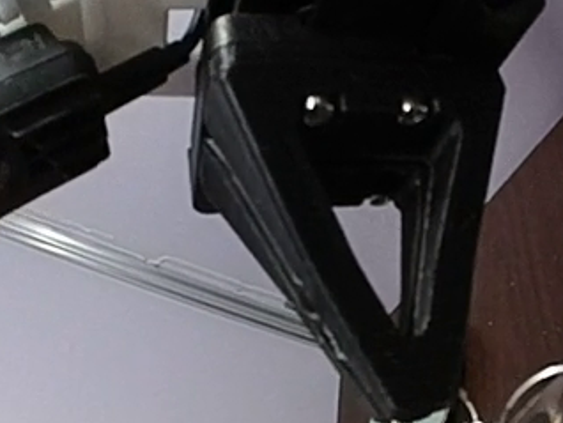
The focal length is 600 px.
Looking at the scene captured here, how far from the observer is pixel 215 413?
84.4 centimetres

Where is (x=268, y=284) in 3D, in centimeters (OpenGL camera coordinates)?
(-2.2, -11.6, -95.6)

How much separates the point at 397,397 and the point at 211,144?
2.66 inches

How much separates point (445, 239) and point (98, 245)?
88.5cm

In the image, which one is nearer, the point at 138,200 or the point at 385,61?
the point at 385,61

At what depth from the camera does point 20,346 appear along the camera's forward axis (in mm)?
811

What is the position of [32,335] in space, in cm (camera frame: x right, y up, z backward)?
(-37.6, -16.8, -83.0)

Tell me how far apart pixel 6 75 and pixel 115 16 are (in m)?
0.03

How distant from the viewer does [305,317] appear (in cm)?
11.9

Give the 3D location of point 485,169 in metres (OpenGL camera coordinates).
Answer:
(0.044, 0.010, -0.125)

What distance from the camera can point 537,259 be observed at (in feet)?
1.77

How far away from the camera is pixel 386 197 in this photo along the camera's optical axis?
152mm

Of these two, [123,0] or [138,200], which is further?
[138,200]

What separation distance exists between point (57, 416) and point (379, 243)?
0.52 m

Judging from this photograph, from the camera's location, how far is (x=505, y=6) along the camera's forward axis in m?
0.12

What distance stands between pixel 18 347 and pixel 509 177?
2.327 ft

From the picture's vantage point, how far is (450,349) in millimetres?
111

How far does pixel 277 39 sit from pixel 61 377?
31.45 inches

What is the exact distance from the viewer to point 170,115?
2.510ft

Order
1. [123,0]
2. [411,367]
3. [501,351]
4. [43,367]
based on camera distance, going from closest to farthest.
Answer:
[411,367] < [123,0] < [501,351] < [43,367]

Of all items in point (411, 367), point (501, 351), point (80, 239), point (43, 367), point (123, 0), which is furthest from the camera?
point (80, 239)

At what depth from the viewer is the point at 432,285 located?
0.12 m

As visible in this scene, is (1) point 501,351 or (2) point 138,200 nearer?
(1) point 501,351
